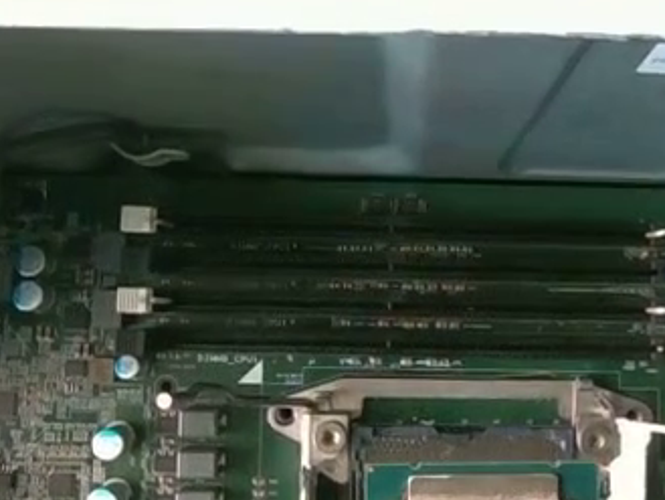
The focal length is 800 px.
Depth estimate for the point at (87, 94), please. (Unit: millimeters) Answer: 162
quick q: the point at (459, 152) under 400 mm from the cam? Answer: Yes.
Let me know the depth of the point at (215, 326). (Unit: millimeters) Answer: 218
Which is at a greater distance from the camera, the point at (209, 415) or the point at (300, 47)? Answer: point at (209, 415)
